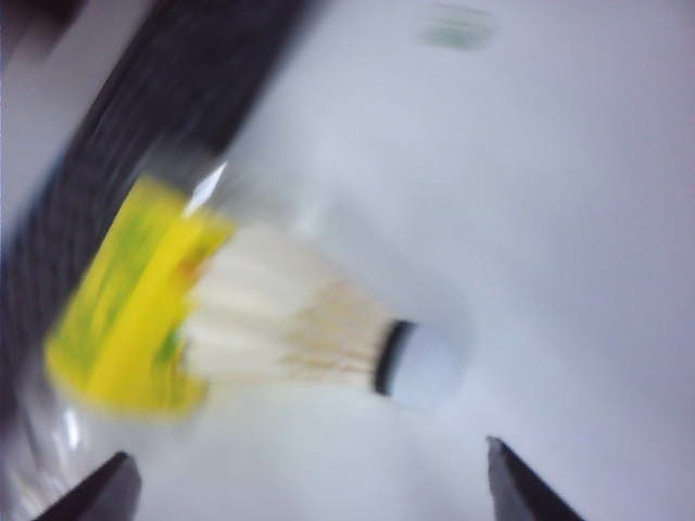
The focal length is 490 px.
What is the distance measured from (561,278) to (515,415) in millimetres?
45

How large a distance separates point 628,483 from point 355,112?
173 mm

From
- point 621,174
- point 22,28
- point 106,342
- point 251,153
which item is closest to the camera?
point 621,174

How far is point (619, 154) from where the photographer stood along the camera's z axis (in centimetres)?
15.6

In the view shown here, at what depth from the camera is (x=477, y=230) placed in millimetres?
176

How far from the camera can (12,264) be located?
0.323 meters

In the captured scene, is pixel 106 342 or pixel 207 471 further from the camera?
pixel 207 471

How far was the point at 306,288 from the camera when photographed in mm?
172

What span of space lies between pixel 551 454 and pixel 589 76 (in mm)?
123

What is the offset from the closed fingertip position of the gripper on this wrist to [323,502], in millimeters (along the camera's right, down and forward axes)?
(-3, 48, 83)

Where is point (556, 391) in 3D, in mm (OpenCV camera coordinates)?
(60, 39, 148)

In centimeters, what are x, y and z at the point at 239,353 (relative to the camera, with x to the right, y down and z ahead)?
(-3.9, 3.0, 16.3)

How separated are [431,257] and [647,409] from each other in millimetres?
82

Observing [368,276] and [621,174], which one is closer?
[621,174]

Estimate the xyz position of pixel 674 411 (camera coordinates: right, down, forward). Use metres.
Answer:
(0.085, 0.040, 0.132)

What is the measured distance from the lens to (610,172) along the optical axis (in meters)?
0.156

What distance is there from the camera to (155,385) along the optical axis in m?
0.193

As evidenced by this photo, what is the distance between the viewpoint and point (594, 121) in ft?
0.533

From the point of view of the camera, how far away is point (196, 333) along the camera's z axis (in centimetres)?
16.0

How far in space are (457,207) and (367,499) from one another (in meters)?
0.108

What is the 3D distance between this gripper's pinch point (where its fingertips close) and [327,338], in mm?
73

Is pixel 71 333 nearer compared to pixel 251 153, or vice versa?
pixel 71 333

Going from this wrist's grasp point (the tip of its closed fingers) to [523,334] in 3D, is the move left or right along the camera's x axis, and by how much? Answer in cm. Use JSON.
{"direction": "right", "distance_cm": 6.3}

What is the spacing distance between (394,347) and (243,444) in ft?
0.300

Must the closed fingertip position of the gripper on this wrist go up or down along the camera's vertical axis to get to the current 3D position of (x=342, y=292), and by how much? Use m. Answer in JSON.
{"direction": "up", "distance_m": 0.027}

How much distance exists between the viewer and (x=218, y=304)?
161mm

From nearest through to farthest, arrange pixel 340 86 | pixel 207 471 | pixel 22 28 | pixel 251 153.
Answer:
pixel 207 471 → pixel 340 86 → pixel 251 153 → pixel 22 28
